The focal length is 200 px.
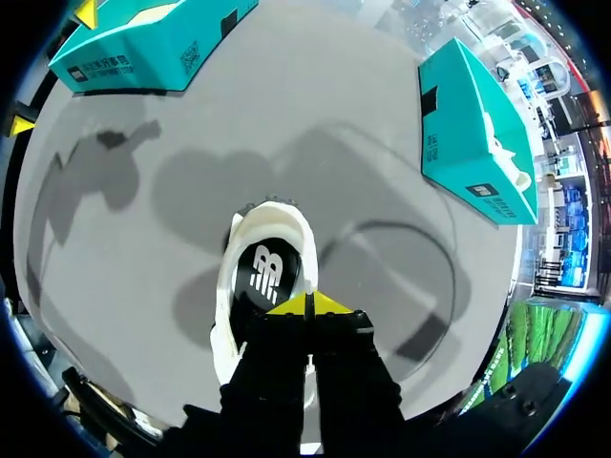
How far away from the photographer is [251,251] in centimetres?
18.4

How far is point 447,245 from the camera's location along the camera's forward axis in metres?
0.316

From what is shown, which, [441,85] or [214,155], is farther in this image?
[441,85]

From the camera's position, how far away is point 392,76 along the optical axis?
300 millimetres

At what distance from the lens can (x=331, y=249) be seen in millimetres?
256

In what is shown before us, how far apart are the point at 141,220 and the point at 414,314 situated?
17.42 inches

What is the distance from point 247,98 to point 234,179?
11.8 centimetres

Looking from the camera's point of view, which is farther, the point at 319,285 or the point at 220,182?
the point at 319,285

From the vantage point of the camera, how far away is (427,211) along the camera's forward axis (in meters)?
0.303

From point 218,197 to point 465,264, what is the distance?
474 mm

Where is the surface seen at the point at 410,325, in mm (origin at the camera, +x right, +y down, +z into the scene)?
(179, 188, 290)

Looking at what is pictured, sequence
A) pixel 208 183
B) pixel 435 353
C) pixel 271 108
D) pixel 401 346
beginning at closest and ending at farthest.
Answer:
pixel 208 183
pixel 271 108
pixel 401 346
pixel 435 353

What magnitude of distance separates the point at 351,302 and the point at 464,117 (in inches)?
12.69

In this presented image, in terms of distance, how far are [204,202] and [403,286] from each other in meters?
0.309

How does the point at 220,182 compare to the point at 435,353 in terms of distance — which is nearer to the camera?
the point at 220,182

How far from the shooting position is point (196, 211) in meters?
0.215

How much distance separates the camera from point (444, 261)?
1.027 ft

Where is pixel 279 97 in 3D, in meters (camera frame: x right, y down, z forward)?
(-0.043, -0.170, 0.245)

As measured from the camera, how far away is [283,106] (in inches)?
9.67

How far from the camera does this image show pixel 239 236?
147mm

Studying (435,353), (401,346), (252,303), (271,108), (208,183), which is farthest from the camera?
(435,353)

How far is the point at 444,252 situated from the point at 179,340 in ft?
1.496

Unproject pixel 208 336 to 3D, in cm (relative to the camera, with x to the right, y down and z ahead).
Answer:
(-13.3, 15.4, 21.0)
